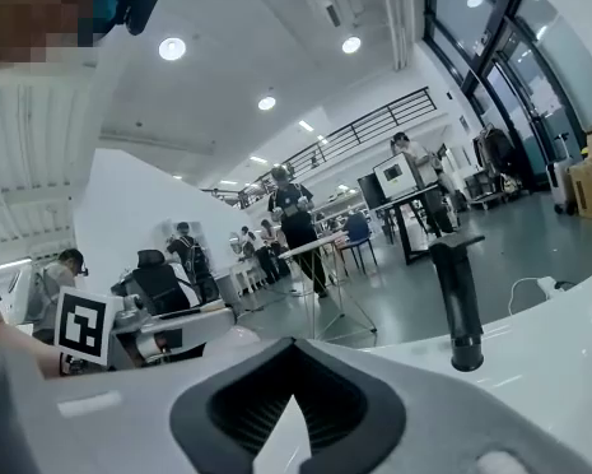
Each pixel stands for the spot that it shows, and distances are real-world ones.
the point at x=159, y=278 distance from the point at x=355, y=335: 6 feet
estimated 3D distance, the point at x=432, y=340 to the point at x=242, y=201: 25 feet
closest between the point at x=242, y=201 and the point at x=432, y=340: the point at x=432, y=340
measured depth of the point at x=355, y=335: 4 feet
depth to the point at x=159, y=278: 6 feet
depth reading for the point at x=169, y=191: 11 feet
